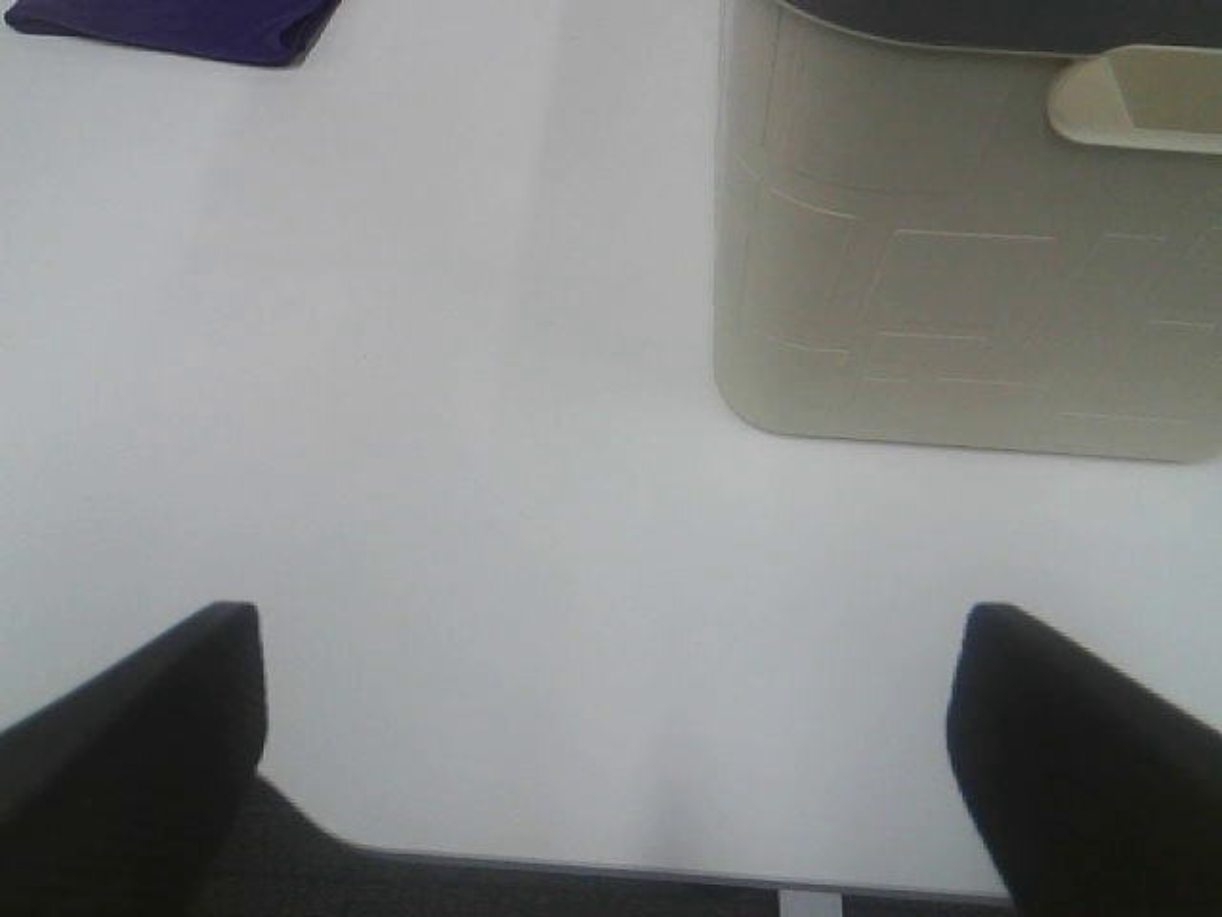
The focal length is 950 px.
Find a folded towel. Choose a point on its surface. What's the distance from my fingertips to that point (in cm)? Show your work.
Where the fingertips would meet: pixel (612, 674), depth ≈ 12.0 cm
Folded towel: pixel (174, 29), depth ≈ 52.8 cm
Ahead = object depth - fingertip depth = 52.8 - 12.0 = 40.8 cm
Right of the fingertips ≈ -23.9 cm
Down from the fingertips ≈ -24.8 cm
Straight-line distance = sqrt(ahead^2 + right^2 + down^2) = sqrt(40.8^2 + (-23.9)^2 + (-24.8)^2) = 53.4 cm
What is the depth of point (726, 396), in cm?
39.5
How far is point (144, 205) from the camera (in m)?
0.460
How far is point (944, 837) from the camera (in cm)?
30.9
